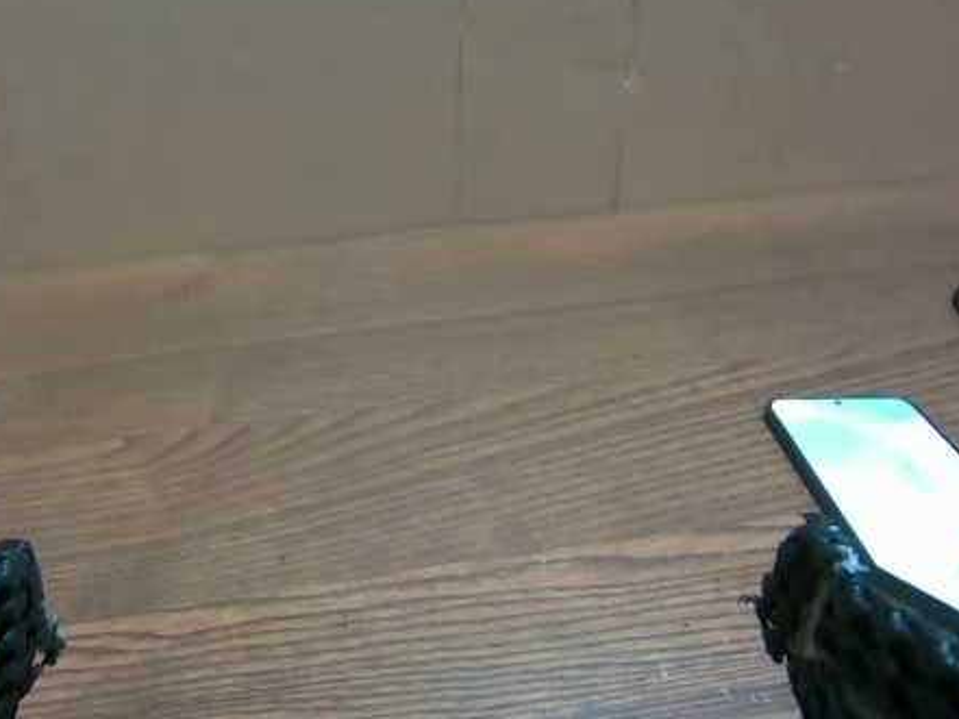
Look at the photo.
fingertip plane to the phone:
189 mm
L/R of the phone w.r.t. gripper:
right
